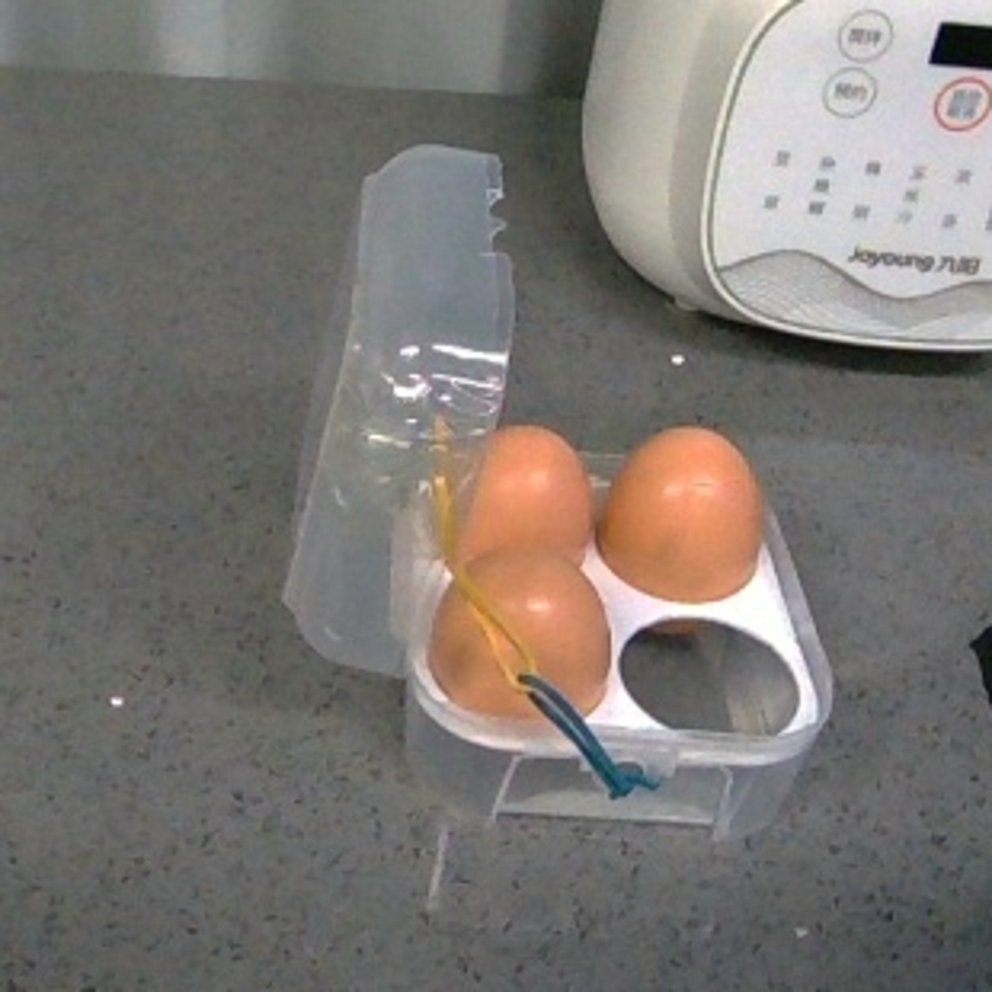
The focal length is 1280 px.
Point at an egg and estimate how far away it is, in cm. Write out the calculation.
Location: (686, 510)
Opposite edges: (608, 499), (762, 529)
Apparent size = sqrt((762 - 608)^2 + (529 - 499)^2) = 157 px
Physical size: about 3.8 cm
Distance = focal length * physical size / apparent size = 1280 * 3.8 / 157 = 31.0 cm
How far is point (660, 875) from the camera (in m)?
0.295
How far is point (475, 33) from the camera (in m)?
0.701
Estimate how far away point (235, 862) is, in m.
0.291
